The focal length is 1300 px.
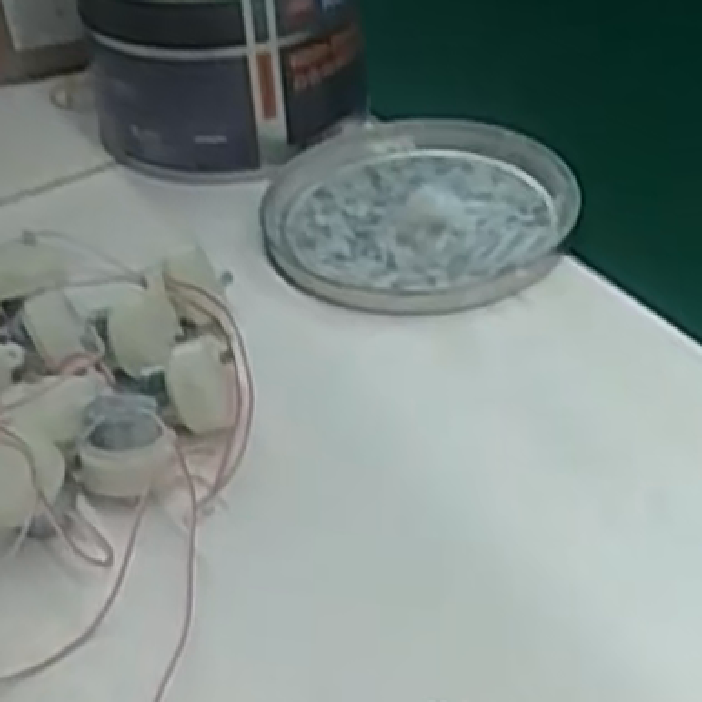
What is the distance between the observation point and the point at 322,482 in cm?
43.9

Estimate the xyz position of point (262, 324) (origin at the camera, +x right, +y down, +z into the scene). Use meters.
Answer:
(-0.034, -0.010, 0.505)

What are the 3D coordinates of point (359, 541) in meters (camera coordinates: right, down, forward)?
(0.003, 0.061, 0.417)

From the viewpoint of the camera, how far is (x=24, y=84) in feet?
2.160

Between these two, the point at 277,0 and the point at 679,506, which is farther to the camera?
the point at 277,0

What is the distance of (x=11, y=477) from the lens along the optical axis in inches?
15.69

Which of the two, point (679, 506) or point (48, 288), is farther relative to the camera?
point (48, 288)

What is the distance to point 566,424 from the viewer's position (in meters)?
0.441

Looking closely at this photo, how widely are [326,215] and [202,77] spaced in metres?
0.077

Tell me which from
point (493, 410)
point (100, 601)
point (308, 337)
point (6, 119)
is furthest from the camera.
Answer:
point (6, 119)

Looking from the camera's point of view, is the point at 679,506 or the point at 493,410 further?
the point at 493,410

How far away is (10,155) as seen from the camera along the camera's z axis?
0.619 meters

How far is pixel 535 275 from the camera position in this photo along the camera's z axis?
512mm

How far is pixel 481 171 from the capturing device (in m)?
0.576

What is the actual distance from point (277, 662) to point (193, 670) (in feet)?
0.080

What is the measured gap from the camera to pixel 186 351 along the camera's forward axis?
448 mm

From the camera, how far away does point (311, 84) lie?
57.5 centimetres

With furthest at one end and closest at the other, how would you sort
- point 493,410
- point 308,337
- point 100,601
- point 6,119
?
point 6,119 > point 308,337 > point 493,410 > point 100,601

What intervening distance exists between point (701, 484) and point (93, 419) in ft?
0.645

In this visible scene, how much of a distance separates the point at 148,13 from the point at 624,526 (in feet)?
0.946

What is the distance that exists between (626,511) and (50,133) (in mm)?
359

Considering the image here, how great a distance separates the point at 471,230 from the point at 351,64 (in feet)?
0.353

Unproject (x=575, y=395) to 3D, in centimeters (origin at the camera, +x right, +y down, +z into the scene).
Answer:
(7.8, 1.6, 45.2)
